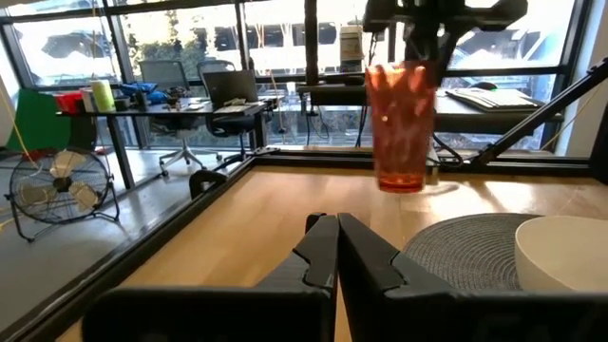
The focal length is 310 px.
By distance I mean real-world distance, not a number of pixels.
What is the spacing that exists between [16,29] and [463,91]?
5261mm

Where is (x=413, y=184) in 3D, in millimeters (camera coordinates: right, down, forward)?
(138, 15, 398)

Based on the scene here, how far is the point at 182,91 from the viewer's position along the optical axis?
3139mm

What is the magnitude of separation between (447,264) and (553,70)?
139.53 inches

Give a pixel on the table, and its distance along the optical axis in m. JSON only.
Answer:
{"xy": [366, 207], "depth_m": 0.538}

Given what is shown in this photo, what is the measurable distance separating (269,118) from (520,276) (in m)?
2.362

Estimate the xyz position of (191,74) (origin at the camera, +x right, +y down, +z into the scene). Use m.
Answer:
(-1.351, -1.157, 3.584)

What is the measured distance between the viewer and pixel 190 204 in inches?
21.42

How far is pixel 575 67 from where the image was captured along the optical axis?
109.14 inches

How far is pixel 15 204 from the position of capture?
85.78 inches

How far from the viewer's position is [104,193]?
2.440 meters

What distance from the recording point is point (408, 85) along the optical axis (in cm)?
36.5

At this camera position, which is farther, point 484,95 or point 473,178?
point 484,95

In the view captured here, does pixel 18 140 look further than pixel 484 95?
Yes

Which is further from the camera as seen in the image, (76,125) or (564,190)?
(76,125)

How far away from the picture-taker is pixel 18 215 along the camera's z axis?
91.76 inches

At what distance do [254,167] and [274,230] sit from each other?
313mm

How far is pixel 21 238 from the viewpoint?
2.191 meters
